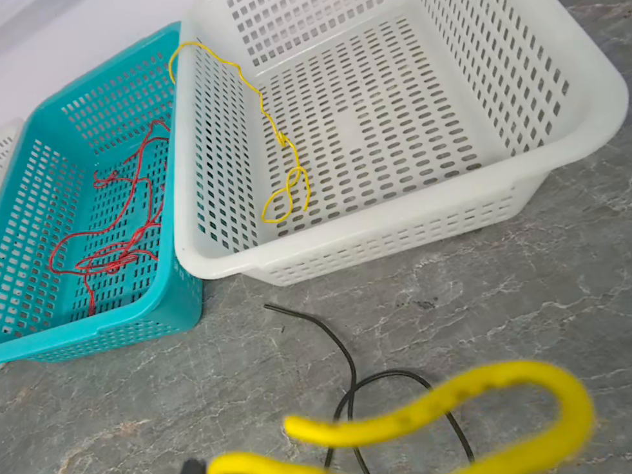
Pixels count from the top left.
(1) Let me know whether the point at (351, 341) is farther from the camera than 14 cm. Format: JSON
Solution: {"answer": true}
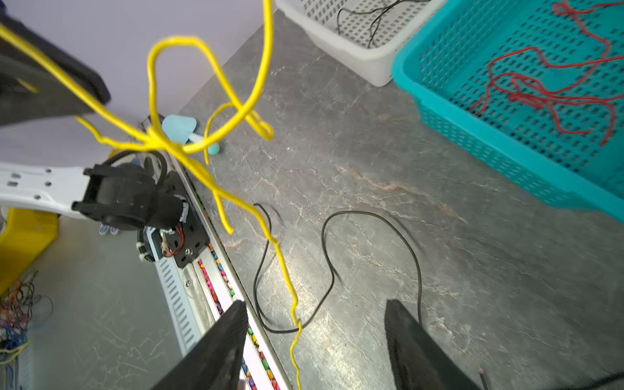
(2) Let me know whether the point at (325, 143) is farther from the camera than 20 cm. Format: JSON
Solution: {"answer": true}
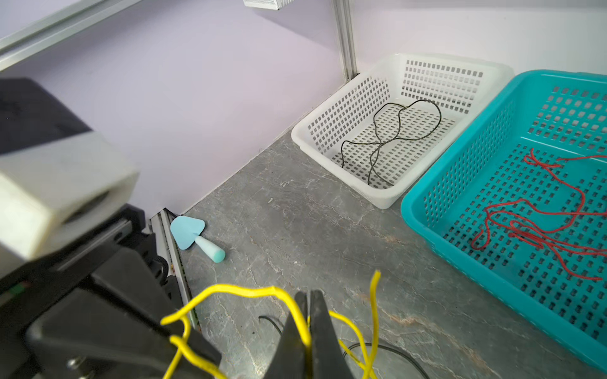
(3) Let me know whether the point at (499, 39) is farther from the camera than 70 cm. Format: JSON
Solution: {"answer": false}
